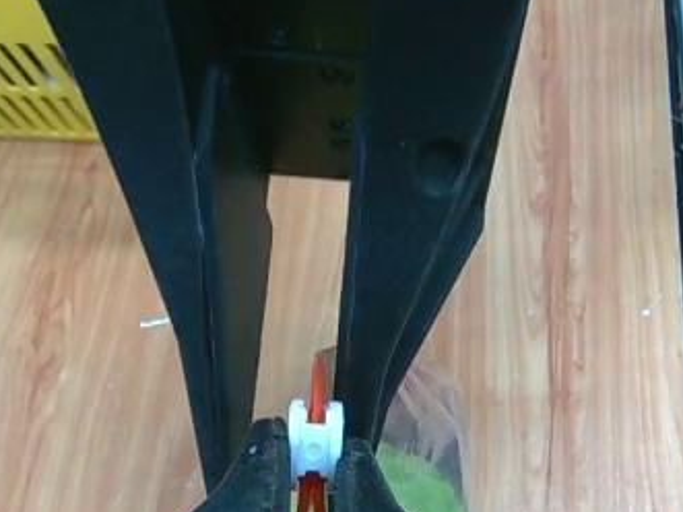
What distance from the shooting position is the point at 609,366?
421 millimetres

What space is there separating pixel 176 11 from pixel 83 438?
0.38m

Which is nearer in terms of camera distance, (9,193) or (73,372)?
(73,372)

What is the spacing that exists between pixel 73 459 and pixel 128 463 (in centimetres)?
3.5

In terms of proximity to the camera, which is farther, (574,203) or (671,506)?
(574,203)

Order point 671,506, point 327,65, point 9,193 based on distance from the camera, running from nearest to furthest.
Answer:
point 327,65 < point 671,506 < point 9,193

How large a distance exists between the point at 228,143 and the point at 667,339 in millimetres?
342

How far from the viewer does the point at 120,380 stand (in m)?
0.47

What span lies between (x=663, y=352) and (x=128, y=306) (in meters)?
0.31

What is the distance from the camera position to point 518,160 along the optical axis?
1.626ft

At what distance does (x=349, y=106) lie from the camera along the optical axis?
6.46 inches

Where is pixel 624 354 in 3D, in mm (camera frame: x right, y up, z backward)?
(148, -52, -423)

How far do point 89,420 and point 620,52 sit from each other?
15.53 inches

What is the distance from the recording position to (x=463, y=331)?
0.45m

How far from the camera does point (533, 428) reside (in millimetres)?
411

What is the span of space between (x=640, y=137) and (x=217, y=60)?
1.309 feet

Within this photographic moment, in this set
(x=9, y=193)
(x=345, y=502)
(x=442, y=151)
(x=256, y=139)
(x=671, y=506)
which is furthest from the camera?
(x=9, y=193)

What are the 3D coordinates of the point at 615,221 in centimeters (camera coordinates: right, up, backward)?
(15.5, 1.8, -46.3)

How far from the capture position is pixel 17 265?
0.52 m

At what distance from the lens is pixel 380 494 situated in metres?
0.11

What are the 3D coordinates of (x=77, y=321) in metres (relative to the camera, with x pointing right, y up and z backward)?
(-0.164, -0.040, -0.493)

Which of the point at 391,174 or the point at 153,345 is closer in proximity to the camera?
the point at 391,174

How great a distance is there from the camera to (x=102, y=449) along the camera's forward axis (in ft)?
1.46
